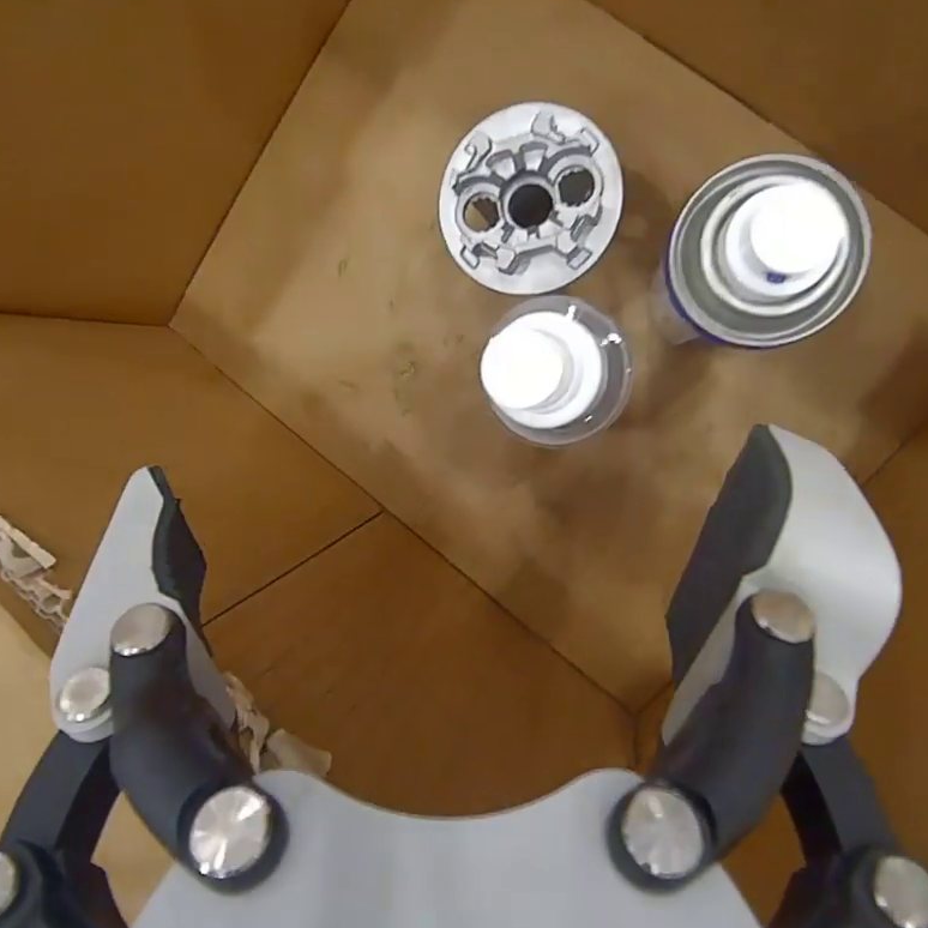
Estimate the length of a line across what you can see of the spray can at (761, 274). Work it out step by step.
Real size ≈ 4.6 cm
Edge pixels: (756, 346), (770, 155)
Size in the image = sqrt((770 - 756)^2 + (346 - 155)^2) = 192 px
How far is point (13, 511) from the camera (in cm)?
14.3
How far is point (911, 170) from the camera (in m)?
0.167
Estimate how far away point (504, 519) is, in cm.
25.0
